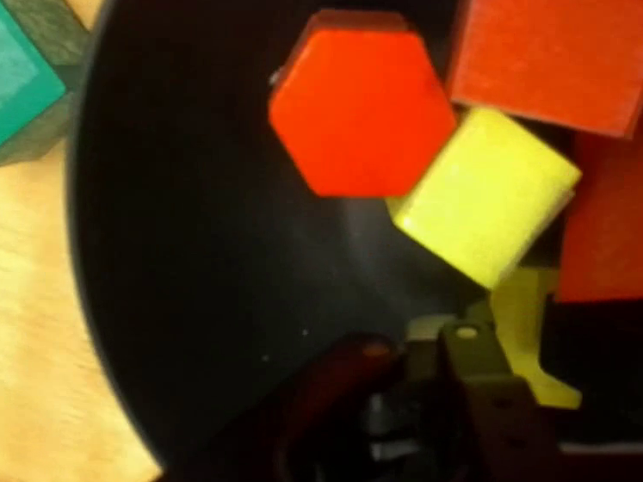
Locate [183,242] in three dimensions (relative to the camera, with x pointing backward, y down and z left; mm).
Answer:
(-147, 0, 30)

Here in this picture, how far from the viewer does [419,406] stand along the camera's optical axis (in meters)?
0.118

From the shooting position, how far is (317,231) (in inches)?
6.75

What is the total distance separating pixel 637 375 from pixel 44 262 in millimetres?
176

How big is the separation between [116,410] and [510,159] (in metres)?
0.157

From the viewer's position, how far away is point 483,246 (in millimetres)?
137

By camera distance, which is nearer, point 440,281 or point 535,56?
point 535,56

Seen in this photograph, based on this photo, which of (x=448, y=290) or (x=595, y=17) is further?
(x=448, y=290)

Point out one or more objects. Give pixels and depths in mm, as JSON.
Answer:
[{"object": "yellow block", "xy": [488, 195], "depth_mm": 133}, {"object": "orange-red hexagonal block", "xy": [368, 117], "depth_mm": 129}]

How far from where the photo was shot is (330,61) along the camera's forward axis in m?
0.122

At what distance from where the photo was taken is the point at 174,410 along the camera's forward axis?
14.2 cm

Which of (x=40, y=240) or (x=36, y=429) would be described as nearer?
(x=40, y=240)

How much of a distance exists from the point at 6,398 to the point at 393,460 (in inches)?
6.31

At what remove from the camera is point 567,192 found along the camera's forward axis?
0.133 meters

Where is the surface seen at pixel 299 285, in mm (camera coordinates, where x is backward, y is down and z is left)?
(-169, 12, 5)

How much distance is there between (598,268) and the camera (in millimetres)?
133

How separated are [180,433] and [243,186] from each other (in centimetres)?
5.8

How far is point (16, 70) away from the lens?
161mm
